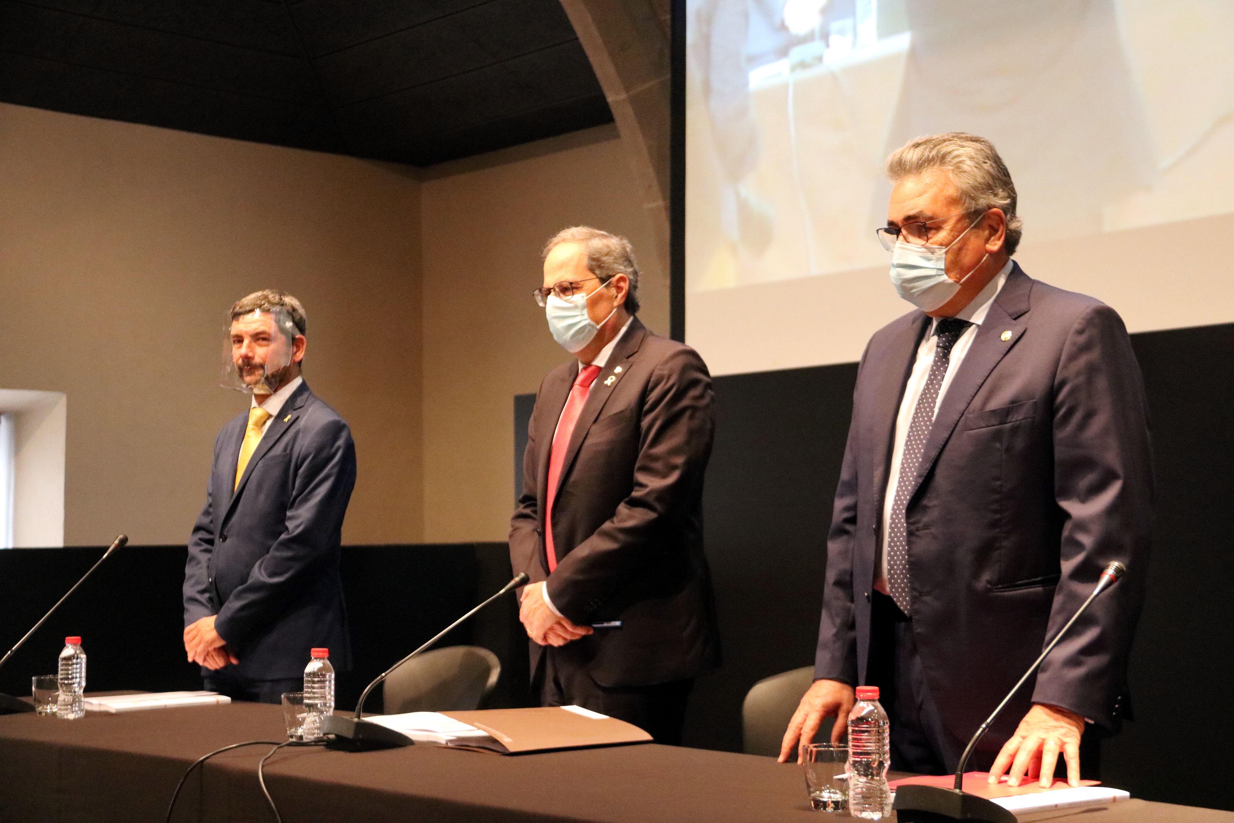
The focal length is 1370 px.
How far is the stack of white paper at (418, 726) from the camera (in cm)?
215.2
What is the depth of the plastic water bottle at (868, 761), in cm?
161.0
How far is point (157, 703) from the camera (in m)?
2.652
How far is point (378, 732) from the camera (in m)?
2.033
